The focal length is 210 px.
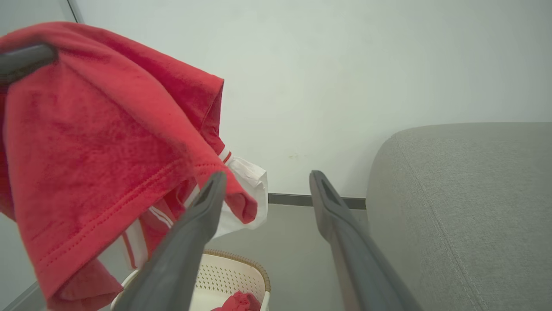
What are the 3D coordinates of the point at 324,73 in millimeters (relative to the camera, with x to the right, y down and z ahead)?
(126, -257, 545)

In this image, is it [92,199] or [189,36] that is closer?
[92,199]

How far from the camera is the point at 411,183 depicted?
1.147ft

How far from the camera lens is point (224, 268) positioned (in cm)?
50.2

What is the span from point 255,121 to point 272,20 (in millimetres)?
271

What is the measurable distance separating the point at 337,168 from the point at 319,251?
0.27 m

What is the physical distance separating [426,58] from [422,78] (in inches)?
1.76

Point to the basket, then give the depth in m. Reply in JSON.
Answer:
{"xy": [241, 270], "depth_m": 0.482}

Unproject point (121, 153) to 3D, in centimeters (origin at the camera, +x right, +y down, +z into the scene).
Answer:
(-10.1, -1.2, 13.4)

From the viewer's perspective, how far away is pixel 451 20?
0.42 m

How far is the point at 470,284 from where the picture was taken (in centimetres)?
20.2

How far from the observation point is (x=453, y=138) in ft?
1.27

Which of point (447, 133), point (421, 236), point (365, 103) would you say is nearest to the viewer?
point (421, 236)

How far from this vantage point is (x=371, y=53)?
1.621 feet

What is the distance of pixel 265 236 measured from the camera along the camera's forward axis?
28.11 inches

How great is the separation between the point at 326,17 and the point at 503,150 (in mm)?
440

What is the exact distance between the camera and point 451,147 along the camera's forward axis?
36.5 cm

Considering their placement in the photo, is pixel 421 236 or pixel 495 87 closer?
pixel 421 236
